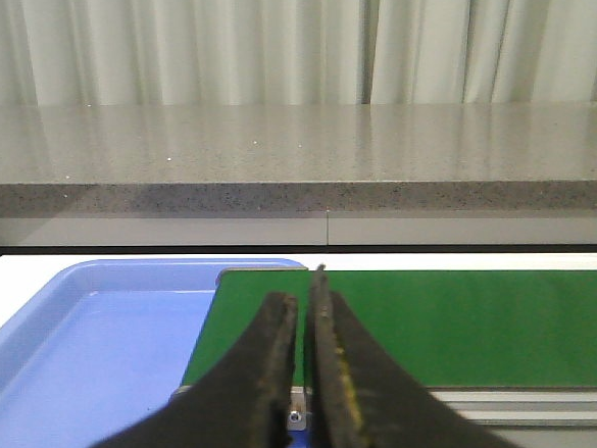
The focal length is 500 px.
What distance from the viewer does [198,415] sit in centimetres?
6.5

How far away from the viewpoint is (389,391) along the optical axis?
7.1 centimetres

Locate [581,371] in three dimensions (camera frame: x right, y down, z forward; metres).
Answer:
(0.174, 0.091, 0.312)

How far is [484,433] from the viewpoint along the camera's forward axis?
0.062m

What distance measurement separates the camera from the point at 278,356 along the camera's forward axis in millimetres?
83

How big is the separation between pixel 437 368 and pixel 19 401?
12.12 inches

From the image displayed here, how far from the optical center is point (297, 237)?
24.79 inches

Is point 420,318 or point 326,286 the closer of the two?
point 326,286

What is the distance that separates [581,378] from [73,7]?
3.921 ft

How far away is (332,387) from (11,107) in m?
1.315

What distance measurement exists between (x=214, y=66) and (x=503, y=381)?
3.267 ft

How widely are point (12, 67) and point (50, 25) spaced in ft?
0.451

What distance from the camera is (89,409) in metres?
0.380

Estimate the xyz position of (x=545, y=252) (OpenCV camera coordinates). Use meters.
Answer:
(0.307, 0.035, 0.624)

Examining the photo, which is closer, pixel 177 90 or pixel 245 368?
pixel 245 368

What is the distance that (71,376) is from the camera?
1.364 feet

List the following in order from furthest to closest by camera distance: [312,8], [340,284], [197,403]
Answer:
[312,8] > [340,284] > [197,403]

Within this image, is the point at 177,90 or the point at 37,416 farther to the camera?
the point at 177,90

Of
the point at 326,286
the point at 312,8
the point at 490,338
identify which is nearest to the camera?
the point at 326,286

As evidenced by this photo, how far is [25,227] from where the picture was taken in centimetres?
63.0

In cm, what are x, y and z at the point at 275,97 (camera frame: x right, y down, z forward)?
(-5.5, -29.6, 116.3)

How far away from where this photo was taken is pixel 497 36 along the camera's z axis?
107.4cm

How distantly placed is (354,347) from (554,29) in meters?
1.240
